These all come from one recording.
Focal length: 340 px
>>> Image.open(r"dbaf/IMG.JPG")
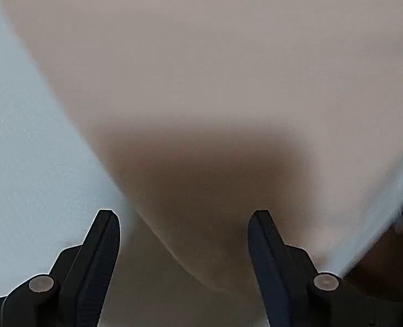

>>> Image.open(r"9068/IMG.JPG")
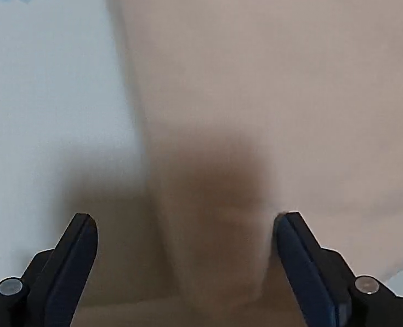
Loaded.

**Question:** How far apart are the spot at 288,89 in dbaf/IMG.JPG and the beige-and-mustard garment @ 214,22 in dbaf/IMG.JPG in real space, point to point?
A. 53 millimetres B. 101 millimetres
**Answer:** A

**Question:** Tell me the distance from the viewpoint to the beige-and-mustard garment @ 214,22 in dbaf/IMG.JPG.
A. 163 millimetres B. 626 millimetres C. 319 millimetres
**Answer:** A

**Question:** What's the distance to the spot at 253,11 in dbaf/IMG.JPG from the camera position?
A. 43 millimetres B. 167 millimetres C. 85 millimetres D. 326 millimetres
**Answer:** B

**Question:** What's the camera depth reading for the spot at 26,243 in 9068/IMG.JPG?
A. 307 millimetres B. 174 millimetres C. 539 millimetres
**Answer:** B

